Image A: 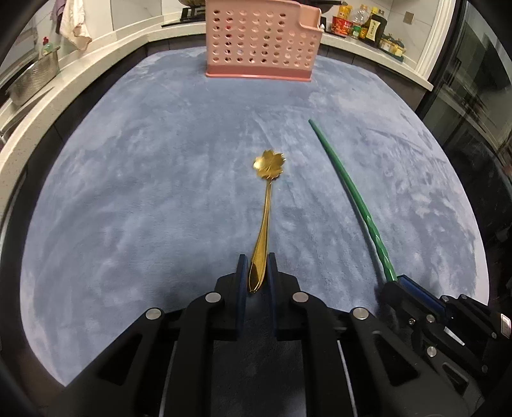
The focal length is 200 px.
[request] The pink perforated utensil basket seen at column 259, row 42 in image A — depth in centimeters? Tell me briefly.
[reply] I'd say 22.0cm.
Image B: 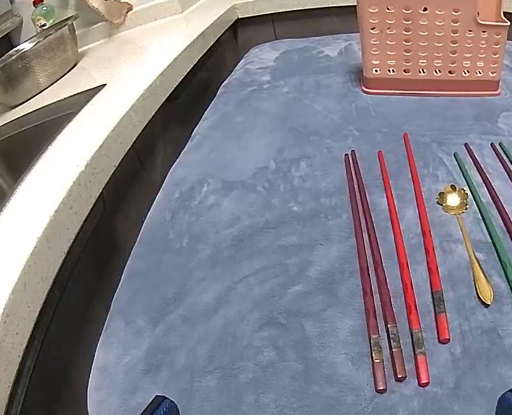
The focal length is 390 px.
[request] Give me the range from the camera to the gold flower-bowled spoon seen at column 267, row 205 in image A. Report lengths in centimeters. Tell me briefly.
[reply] Roughly 15.8cm from the viewpoint.
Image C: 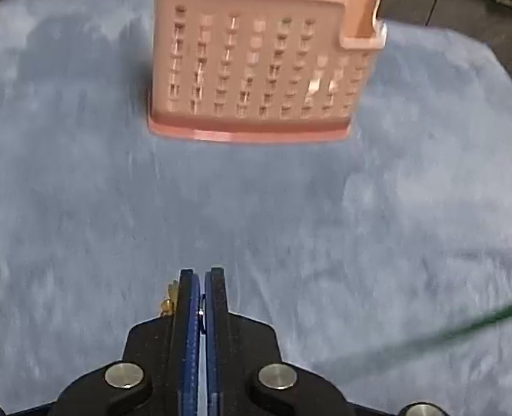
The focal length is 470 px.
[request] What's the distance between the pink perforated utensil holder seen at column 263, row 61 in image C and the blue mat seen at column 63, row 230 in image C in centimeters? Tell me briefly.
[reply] They're about 19.5cm apart.
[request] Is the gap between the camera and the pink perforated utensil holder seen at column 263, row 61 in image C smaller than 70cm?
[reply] yes
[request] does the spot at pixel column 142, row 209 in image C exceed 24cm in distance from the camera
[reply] yes
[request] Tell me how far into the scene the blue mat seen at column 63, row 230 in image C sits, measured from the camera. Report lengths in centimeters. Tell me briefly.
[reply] It's roughly 32.1cm from the lens.
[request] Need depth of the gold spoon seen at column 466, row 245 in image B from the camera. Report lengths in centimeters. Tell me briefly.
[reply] Around 27.7cm.
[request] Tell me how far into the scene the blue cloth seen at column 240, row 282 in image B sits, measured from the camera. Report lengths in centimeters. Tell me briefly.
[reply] Roughly 30.9cm.
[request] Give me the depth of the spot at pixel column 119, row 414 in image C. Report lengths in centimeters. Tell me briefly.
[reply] Close to 7.6cm.
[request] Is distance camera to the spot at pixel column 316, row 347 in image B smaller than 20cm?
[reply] no
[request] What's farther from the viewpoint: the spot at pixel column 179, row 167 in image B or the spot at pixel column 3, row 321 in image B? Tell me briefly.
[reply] The spot at pixel column 179, row 167 in image B is the more distant one.
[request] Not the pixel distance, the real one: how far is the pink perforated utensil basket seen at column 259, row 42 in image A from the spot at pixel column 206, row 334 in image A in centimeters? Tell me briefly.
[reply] Looks like 33.8cm.
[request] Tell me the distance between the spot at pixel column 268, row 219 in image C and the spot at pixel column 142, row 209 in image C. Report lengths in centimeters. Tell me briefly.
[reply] Best guess: 9.6cm.
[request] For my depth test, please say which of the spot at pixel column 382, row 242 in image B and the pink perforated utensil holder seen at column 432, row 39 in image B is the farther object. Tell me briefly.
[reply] The pink perforated utensil holder seen at column 432, row 39 in image B, I'd say.
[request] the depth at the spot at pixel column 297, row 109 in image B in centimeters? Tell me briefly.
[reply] Roughly 48.0cm from the viewpoint.
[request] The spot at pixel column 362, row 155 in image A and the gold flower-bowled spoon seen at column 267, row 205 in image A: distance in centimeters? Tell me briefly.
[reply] About 13.8cm.
